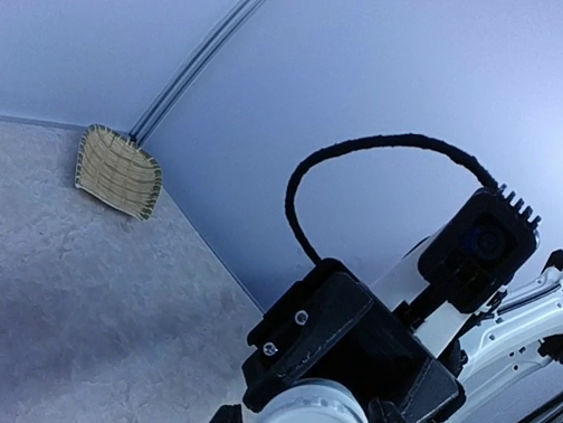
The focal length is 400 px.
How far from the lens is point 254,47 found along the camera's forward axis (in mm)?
777

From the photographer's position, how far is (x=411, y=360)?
0.16m

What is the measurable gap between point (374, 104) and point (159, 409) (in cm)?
60.0

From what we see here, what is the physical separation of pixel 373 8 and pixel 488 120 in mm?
305

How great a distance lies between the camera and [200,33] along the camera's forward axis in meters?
0.76

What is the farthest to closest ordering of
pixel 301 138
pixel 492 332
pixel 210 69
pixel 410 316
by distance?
pixel 210 69 > pixel 301 138 > pixel 492 332 > pixel 410 316

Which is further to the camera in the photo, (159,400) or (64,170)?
(64,170)

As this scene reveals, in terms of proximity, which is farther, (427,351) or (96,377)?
(96,377)

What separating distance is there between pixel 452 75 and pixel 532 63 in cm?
15.7

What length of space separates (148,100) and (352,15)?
0.47 metres

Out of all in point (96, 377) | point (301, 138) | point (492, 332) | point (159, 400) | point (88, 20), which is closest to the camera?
point (492, 332)

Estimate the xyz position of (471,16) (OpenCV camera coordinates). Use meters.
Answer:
(0.350, -0.368, 0.616)

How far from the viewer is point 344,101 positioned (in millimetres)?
714

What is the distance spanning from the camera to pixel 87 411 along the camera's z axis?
12.52 inches

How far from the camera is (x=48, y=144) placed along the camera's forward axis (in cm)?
56.8

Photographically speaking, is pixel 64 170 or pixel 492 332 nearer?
pixel 492 332

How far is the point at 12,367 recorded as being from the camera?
0.947 ft

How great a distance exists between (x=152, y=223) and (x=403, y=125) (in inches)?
18.57

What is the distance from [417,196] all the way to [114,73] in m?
0.61

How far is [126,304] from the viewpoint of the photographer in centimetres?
46.9

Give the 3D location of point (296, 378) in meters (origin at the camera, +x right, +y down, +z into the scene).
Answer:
(0.004, 0.048, 0.107)

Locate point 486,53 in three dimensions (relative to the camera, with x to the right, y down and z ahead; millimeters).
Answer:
(368, -291, 612)

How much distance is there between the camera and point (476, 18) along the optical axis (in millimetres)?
614
